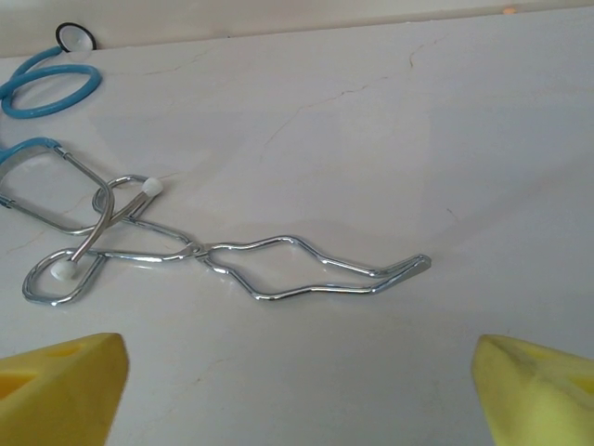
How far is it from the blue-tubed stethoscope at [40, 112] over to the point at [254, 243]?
Approximately 30 cm.

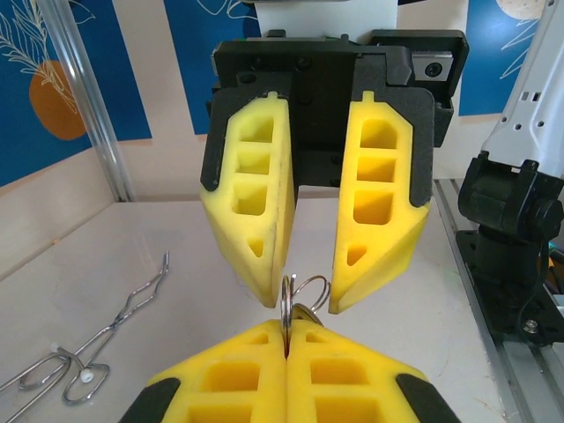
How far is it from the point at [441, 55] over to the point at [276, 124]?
Approximately 7 cm.

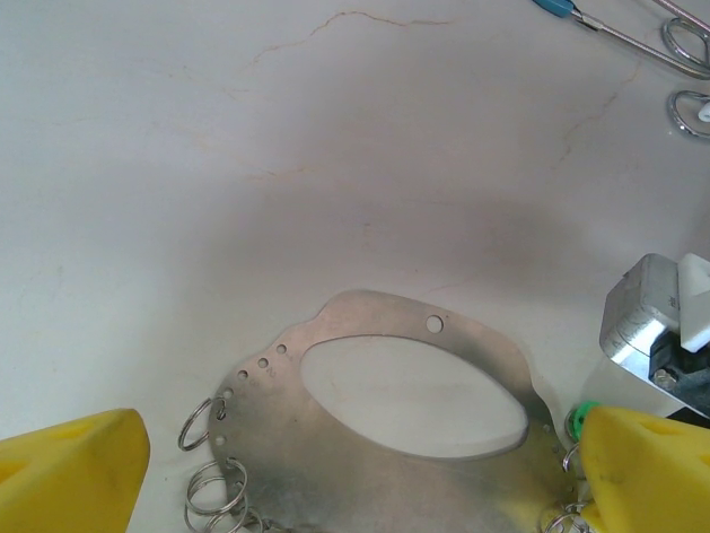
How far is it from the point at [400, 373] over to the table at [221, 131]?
Approximately 14 cm.

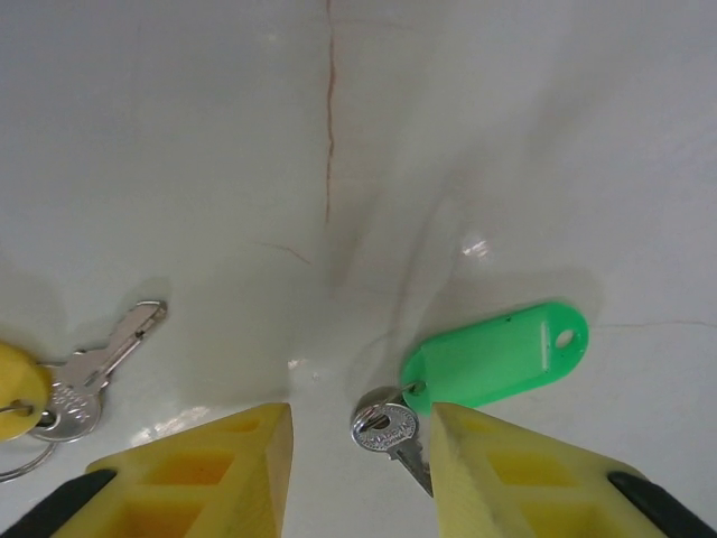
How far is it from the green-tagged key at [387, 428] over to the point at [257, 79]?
Approximately 8 cm.

